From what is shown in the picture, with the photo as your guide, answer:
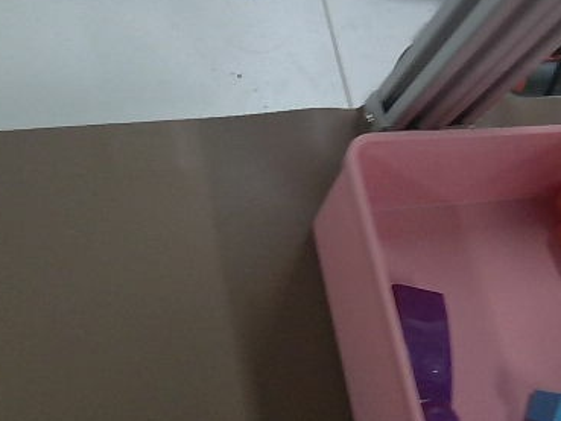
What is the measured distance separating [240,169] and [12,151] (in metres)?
0.131

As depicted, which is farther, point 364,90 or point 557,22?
point 364,90

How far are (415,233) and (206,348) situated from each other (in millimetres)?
150

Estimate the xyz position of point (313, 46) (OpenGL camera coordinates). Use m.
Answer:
(0.029, 0.141, -0.602)

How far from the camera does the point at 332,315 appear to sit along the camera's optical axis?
413mm

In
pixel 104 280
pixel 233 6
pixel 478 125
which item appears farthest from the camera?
pixel 233 6

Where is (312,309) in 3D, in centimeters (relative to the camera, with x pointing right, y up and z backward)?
(1.9, -5.7, -41.3)

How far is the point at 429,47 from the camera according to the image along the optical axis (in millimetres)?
379

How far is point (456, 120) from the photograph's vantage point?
447 mm

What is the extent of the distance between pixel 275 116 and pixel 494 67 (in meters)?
0.139

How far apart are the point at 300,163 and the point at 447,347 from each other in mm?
141

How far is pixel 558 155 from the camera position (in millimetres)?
410

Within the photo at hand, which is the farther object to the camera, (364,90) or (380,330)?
(364,90)

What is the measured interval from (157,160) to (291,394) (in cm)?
15.5

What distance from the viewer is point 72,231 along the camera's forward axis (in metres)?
0.395

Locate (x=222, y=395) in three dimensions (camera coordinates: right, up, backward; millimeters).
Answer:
(-31, -100, -386)

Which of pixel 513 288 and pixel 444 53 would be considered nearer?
pixel 444 53

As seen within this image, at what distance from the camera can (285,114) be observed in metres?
0.449

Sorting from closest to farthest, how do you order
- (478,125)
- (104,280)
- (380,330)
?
(380,330)
(104,280)
(478,125)

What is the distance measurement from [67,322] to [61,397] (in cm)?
3.8

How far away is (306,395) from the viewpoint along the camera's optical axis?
396mm

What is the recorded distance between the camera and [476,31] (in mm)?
336

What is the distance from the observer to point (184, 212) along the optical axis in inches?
16.29
